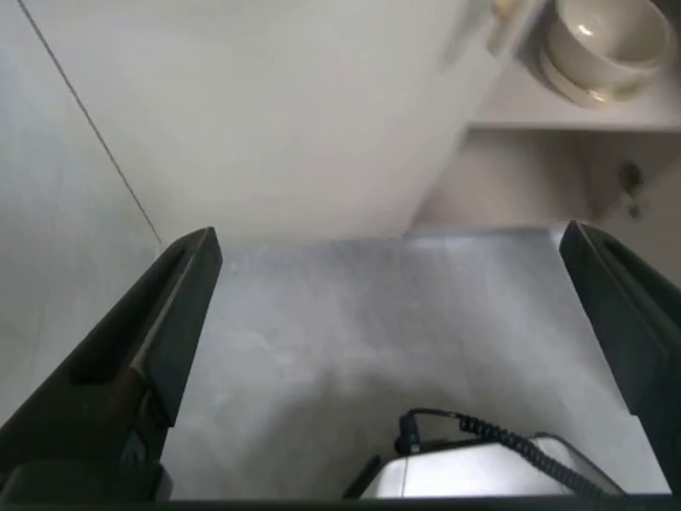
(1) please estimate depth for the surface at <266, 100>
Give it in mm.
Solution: Around 420 millimeters.
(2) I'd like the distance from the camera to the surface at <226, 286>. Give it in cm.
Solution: Around 83.0 centimeters.
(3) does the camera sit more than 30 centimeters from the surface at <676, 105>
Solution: Yes.
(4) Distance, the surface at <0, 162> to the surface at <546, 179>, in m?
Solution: Around 0.828 meters.
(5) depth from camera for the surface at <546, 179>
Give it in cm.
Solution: Around 86.3 centimeters.
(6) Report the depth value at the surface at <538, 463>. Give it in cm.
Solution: Around 56.1 centimeters.
